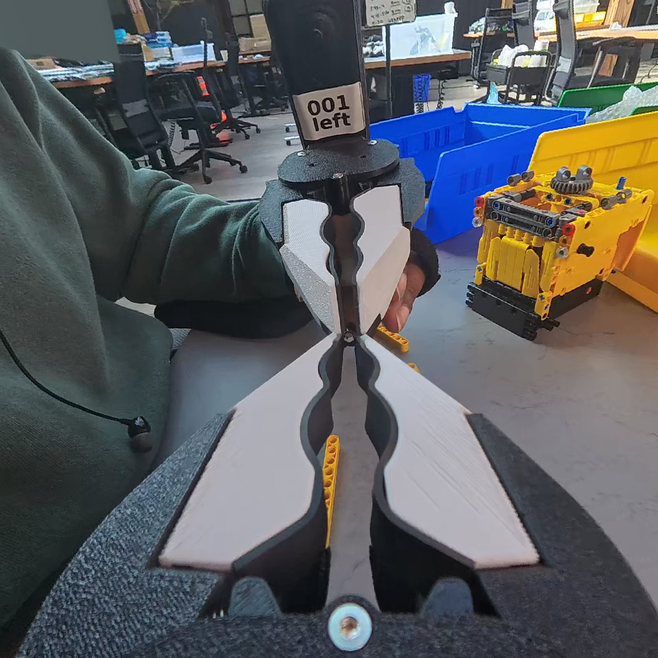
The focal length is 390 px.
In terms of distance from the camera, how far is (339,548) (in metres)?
0.188

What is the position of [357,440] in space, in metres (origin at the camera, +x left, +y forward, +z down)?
(-0.020, 0.247, 0.074)

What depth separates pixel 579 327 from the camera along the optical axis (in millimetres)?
314

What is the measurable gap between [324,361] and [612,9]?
5.927 meters

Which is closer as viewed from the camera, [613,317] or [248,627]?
[248,627]

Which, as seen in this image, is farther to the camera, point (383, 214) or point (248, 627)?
point (383, 214)

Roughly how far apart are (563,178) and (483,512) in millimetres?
307

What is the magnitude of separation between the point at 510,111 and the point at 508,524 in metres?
0.700

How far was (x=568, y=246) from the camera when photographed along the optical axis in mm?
261

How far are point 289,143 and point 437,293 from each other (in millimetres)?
4807

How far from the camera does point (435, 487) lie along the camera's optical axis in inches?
2.82

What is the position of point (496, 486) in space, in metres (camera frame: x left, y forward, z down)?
(-0.033, 0.071, 0.031)

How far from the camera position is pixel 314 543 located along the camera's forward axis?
0.068 m

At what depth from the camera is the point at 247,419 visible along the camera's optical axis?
93mm

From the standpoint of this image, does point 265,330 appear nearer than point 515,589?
No

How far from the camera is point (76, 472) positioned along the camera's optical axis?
20.9 cm

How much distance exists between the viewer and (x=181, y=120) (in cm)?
395.8
